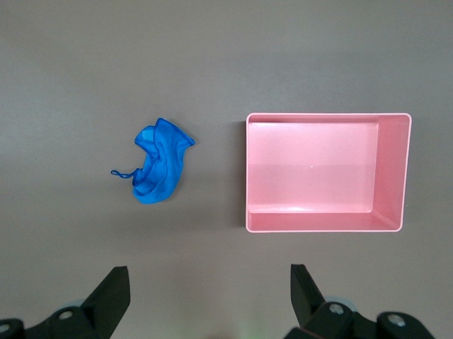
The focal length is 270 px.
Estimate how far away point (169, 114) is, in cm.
62.9
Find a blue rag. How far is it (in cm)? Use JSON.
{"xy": [164, 143], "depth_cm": 61.6}
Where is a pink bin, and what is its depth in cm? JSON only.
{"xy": [326, 172], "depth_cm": 63.9}
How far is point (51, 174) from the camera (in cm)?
64.9
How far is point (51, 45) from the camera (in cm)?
60.7
